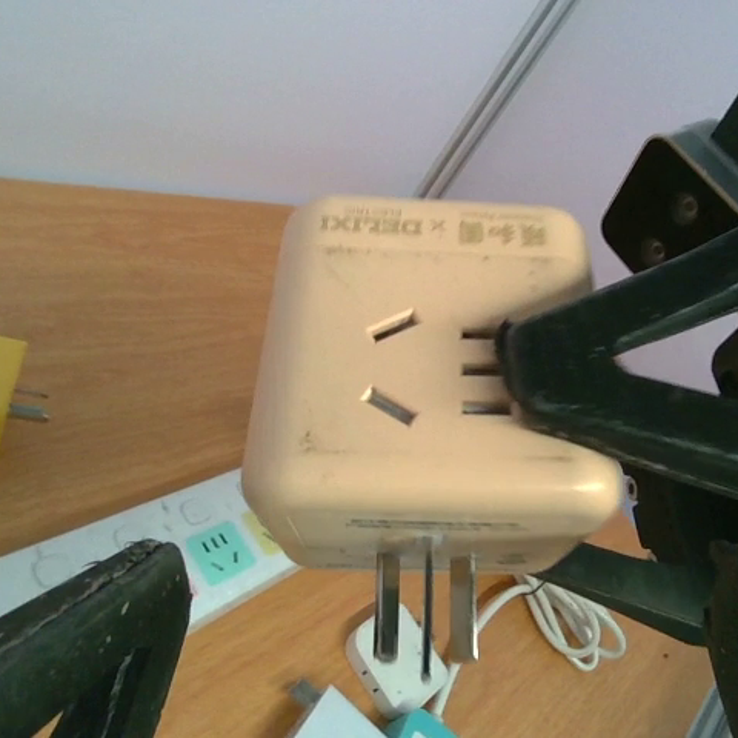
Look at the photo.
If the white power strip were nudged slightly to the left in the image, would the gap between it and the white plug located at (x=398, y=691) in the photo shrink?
no
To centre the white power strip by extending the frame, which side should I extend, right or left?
left
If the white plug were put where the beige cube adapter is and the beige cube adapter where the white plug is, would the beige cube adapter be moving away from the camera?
yes
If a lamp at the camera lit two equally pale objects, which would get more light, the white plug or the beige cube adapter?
the beige cube adapter
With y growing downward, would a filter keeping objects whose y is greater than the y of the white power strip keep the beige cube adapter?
no
